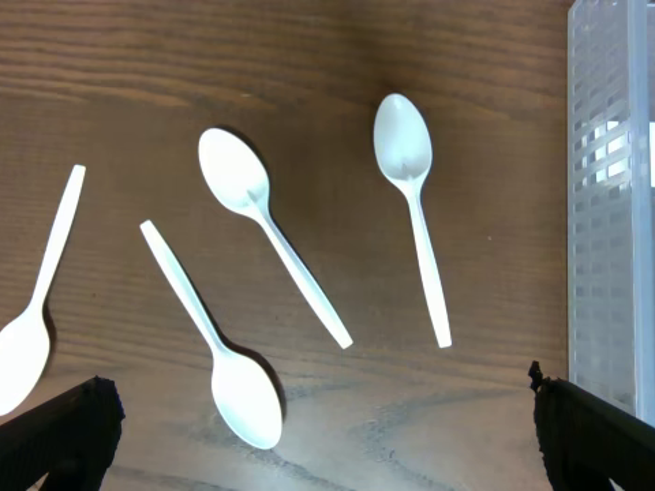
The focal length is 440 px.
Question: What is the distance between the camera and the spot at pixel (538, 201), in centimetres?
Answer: 30.1 cm.

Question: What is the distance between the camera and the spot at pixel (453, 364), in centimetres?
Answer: 29.1 cm.

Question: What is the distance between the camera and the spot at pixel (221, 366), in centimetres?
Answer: 29.2 cm.

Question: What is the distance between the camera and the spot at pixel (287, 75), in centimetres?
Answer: 31.3 cm.

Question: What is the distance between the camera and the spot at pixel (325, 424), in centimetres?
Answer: 28.8 cm.

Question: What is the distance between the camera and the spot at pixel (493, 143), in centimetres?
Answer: 30.6 cm.

